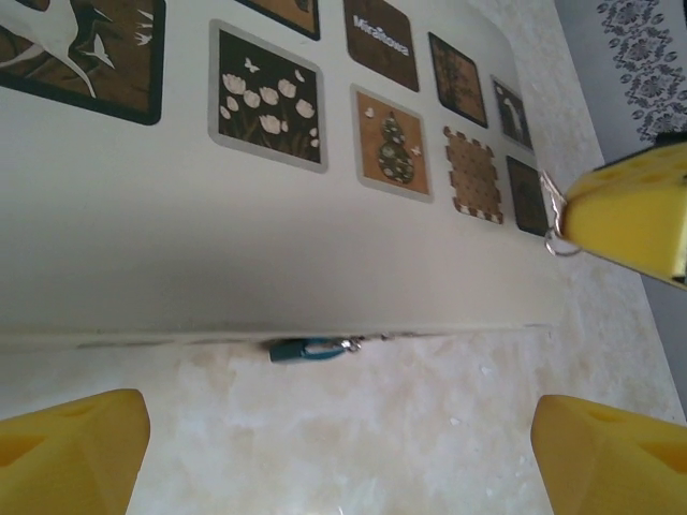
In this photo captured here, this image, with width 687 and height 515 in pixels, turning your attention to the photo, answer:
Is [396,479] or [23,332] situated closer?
[23,332]

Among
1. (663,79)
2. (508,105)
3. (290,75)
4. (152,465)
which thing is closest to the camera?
(290,75)

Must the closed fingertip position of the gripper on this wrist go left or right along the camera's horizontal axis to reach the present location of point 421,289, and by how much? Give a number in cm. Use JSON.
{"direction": "right", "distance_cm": 2.8}

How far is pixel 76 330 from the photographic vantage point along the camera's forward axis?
0.262 ft

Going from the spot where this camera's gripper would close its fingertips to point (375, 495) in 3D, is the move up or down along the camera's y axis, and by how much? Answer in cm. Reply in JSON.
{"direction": "down", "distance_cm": 8.6}

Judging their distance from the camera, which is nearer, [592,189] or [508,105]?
[592,189]

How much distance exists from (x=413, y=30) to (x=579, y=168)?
446mm

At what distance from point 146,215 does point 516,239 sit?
165 millimetres

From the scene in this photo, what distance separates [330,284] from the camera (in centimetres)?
12.1

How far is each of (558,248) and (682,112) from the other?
621 millimetres

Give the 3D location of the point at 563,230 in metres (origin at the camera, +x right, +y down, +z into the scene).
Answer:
(0.085, -0.012, 0.157)

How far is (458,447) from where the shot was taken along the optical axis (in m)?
0.27

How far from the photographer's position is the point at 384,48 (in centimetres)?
16.5

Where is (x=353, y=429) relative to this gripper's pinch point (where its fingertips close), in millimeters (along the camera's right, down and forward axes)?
(8, 53, 124)

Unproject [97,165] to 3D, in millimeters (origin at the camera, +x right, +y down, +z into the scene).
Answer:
(-51, -20, 89)

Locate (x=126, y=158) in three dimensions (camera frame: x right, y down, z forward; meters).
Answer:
(-0.047, -0.023, 0.093)

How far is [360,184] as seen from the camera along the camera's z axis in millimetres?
138

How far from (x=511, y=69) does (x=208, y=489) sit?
0.868 feet

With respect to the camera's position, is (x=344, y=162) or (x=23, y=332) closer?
(x=23, y=332)

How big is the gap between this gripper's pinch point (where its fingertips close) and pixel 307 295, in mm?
34

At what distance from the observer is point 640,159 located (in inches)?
6.66

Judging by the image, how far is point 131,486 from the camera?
0.295 feet

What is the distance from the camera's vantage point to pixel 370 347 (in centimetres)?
23.9

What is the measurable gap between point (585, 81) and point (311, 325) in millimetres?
763

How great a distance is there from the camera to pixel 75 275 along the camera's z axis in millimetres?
82

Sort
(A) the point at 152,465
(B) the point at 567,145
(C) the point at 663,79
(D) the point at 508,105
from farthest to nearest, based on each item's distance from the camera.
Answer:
(C) the point at 663,79 > (B) the point at 567,145 > (D) the point at 508,105 > (A) the point at 152,465
